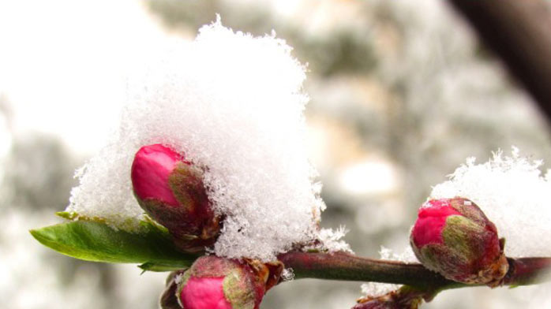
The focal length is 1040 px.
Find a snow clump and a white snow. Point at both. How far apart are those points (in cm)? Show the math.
Snow clump: at (221, 138), depth ≈ 10.6 cm
White snow: at (530, 212), depth ≈ 11.7 cm
Gap in the image plane ≈ 3.5 cm
Depth gap = 11.7 - 10.6 = 1.1 cm
Distance = sqrt(gap in the image plane^2 + depth gap^2) = sqrt(3.5^2 + 1.1^2) = 3.7 cm
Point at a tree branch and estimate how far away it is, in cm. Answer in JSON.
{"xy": [406, 270], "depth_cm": 10.9}
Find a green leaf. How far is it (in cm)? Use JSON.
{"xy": [114, 244], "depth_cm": 10.4}
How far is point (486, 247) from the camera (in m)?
0.106
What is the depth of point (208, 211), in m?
0.105
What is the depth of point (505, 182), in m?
0.119
